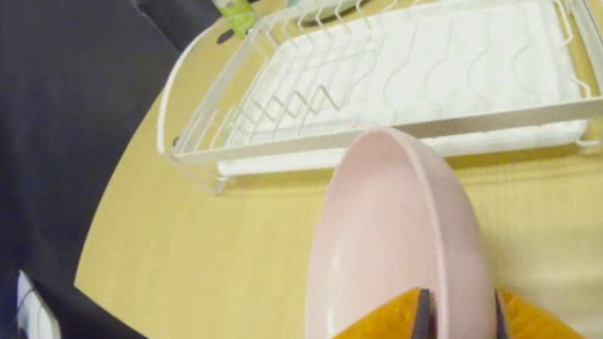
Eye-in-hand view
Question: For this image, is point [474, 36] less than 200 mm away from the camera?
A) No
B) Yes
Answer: A)

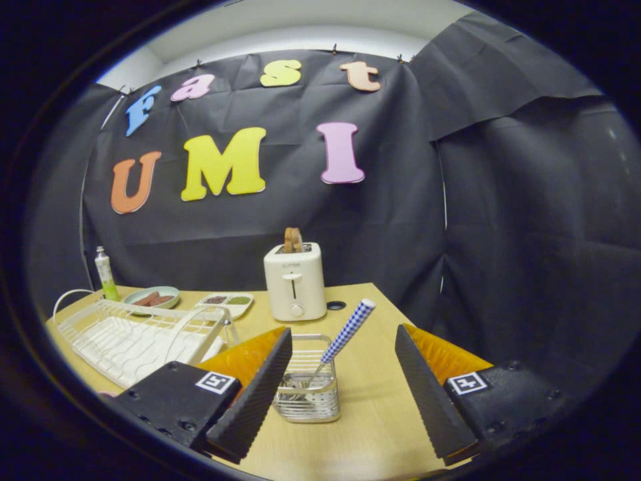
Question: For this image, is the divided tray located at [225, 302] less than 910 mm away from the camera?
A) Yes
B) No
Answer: A)

